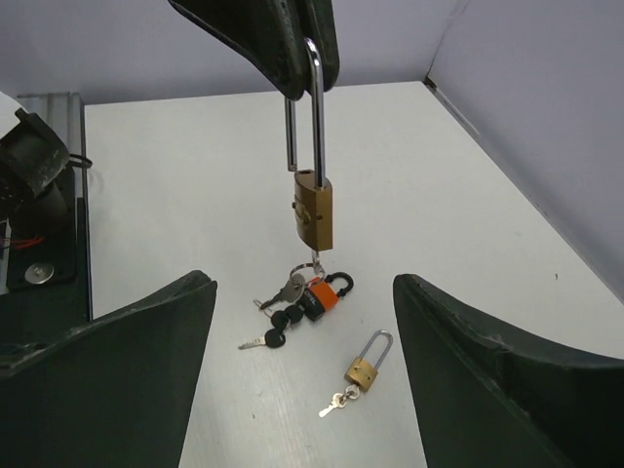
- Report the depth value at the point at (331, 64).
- 13.4 centimeters.
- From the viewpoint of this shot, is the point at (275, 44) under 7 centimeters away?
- No
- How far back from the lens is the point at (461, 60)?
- That's 80.8 centimeters.
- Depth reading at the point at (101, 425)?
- The camera is 6.9 centimeters from the point at (101, 425).
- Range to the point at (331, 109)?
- 75.4 centimeters, roughly.
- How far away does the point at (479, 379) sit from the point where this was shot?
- Depth: 7.6 centimeters.
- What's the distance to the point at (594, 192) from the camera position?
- About 60.1 centimeters from the camera.
